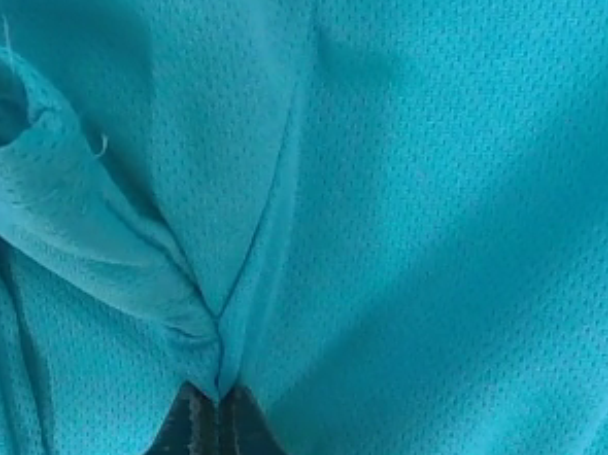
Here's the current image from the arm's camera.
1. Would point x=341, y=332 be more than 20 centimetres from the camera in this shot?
no
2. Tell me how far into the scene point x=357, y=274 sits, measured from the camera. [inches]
5.4
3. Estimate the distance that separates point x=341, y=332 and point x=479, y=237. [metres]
0.028
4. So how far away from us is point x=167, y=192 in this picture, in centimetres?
12.3
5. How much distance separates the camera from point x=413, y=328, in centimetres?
13.9
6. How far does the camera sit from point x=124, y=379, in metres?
0.135
